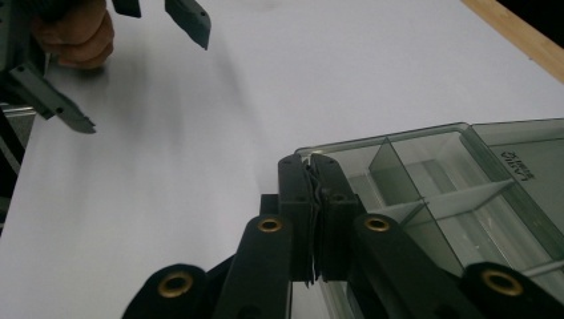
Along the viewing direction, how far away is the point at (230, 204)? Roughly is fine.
Along the camera's viewing axis, the point at (230, 204) is 200 mm out.

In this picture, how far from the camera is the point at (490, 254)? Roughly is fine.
The camera is separated from the point at (490, 254) by 190 mm.

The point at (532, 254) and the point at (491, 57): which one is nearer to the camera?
Between the point at (532, 254) and the point at (491, 57), the one closer to the camera is the point at (532, 254).

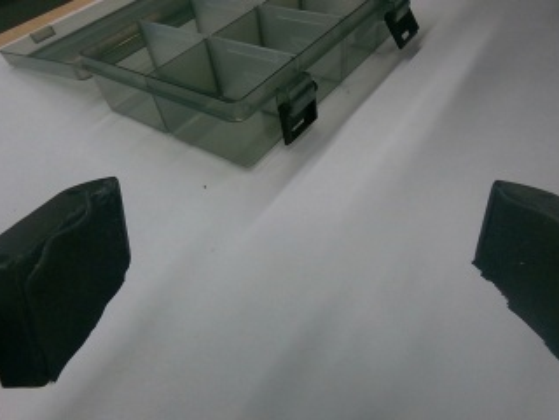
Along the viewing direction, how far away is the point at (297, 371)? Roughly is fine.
Along the camera's viewing axis, the point at (297, 371) is 131 mm out.

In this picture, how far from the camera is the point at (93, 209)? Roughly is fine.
The camera is separated from the point at (93, 209) by 78 mm.

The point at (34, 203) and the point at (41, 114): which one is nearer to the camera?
Between the point at (34, 203) and the point at (41, 114), the one closer to the camera is the point at (34, 203).

